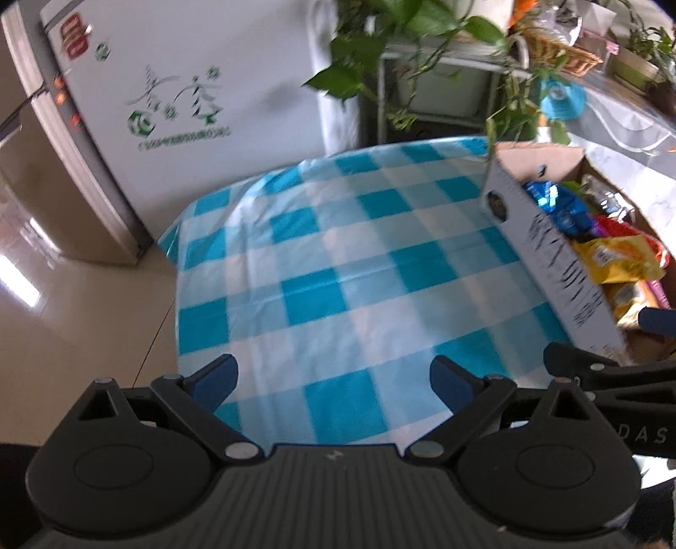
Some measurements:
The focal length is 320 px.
[INFO] front-most of the spot at pixel <477, 81>, the spot at pixel <284, 101>: spot at pixel <284, 101>
[INFO] the spot at pixel <98, 142> distance from lens (cm): 49
[INFO] distance between the spot at pixel <510, 244> and the spot at pixel <284, 101> (cm): 35
